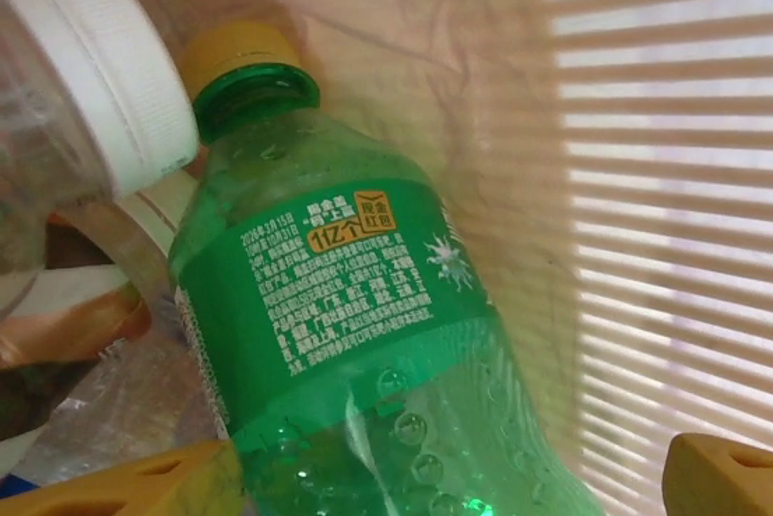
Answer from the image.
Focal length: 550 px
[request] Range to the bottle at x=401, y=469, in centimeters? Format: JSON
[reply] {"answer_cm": 8.6}
